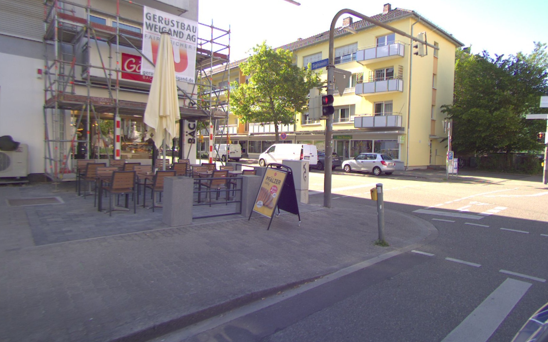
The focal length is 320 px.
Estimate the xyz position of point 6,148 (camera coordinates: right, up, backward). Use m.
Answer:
(-7.47, 0.61, -9.18)

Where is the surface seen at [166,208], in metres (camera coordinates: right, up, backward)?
(-1.94, -0.66, -5.92)

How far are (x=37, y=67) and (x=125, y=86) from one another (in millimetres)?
2596

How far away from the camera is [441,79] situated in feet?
96.1

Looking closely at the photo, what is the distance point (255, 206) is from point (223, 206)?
1428 millimetres

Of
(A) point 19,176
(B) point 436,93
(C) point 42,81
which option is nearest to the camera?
(A) point 19,176

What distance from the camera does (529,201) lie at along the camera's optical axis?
10.2m

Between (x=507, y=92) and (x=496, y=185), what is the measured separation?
11687 mm

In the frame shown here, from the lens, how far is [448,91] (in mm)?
30473

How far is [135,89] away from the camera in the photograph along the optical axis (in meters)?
9.67

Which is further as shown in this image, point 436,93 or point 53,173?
point 436,93

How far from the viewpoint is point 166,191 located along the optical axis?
589cm

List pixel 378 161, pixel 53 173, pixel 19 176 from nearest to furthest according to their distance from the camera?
pixel 53 173 → pixel 19 176 → pixel 378 161

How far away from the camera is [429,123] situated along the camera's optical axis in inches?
1108

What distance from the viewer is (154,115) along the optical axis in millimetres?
8082

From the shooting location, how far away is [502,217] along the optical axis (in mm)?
7673

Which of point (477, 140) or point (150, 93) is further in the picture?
point (477, 140)

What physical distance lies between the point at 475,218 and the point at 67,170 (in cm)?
1143

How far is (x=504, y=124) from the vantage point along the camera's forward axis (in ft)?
82.6

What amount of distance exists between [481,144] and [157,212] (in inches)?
1117

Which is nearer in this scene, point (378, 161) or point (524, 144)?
point (378, 161)

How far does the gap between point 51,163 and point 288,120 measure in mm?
20801

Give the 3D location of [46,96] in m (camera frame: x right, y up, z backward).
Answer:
(-7.11, 2.26, -10.21)
